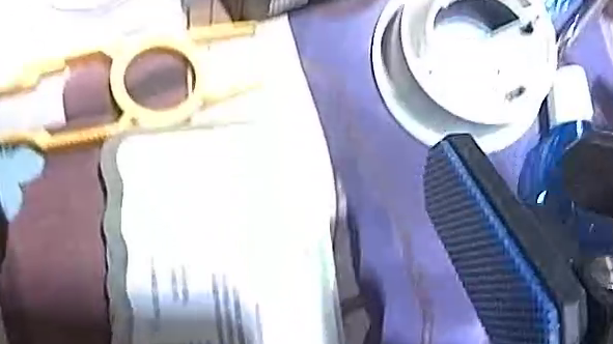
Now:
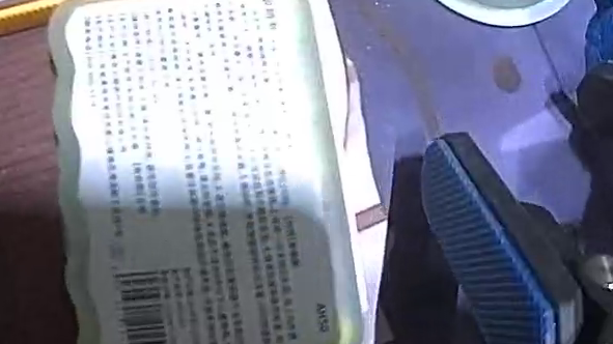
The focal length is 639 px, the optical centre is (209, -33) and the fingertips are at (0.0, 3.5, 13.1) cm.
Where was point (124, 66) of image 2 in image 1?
[163, 187]
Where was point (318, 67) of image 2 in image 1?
[314, 191]
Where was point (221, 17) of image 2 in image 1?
[240, 147]
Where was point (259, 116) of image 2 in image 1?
[268, 226]
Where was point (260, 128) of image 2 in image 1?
[268, 235]
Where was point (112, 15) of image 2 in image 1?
[153, 146]
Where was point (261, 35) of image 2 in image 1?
[271, 162]
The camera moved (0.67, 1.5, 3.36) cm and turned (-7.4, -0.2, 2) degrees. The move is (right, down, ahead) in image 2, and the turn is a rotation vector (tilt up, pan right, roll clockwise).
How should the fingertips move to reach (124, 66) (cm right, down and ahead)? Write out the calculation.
In image 1: (163, 187)
Lens distortion: small
With the camera's turn undone = (163, 187) rotated by (7.4, 0.2, -2) degrees = (173, 99)
Disparity in x = 173 - 124 = 49 px
Pixels from centre = 173 - 209 = -36 px
Depth = (focal length · move right - pixels from centre · move ahead) / disparity = (639 · 0.67 - (-36) · 3.36) / 49 = (428.13 - (-120.96)) / 49 = 549.09 / 49 = 11.2 cm
Right of the camera = (x - centre x) · depth / focal length = (124 - 209) · 11.2 / 639 = -1.5 cm
Down from the camera = (y - centre y) · depth / focal length = (66 - (-33)) · 11.2 / 639 = 1.7 cm
Offset = (right, down, depth) - fingertips = (-1.5, 1.7, 11.2) - (0.0, 3.5, 13.1) = (-1.5, -1.8, -1.9) cm
Between the fingers? no
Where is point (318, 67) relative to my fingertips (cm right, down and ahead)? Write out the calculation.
In image 1: (314, 191)
Lens distortion: too large to triangulate
Estimated depth ≈ 11.8 cm
Right of the camera = (x - centre x) · depth / focal length = (318 - 209) · 11.8 / 639 = 2.0 cm
Down from the camera = (y - centre y) · depth / focal length = (67 - (-33)) · 11.8 / 639 = 1.8 cm
Offset = (right, down, depth) - fingertips = (2.0, 1.8, 11.8) - (0.0, 3.5, 13.1) = (2.0, -1.7, -1.3) cm
Between the fingers? no
